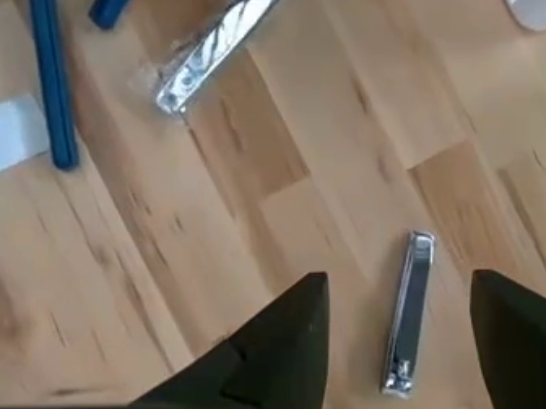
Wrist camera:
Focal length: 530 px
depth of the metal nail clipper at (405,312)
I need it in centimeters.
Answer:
Roughly 24.7 cm.
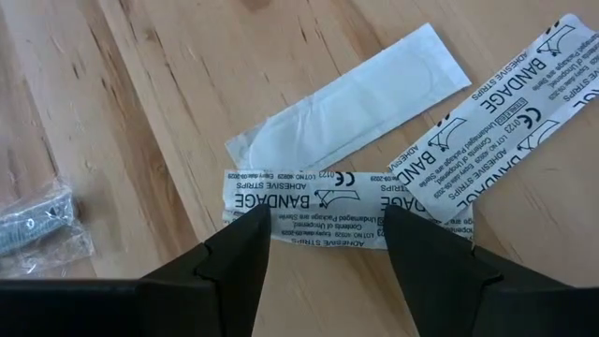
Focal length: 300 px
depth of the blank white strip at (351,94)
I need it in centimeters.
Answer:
Roughly 11.7 cm.
